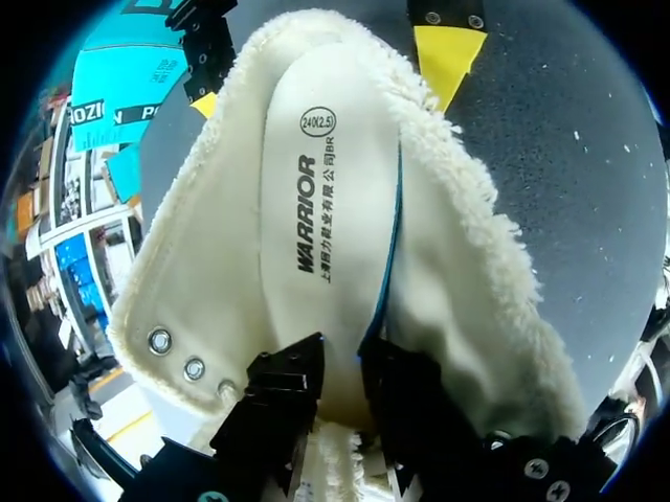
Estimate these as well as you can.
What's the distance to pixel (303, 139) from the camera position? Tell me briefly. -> Depth: 72 millimetres.
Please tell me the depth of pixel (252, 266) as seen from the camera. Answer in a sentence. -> It's about 94 millimetres away.
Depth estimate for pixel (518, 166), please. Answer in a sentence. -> It's 62 millimetres away.
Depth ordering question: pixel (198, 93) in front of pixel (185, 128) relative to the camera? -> Yes
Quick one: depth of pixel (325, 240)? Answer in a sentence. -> It's about 82 millimetres away.
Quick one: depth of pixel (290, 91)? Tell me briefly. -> Estimated at 67 millimetres.
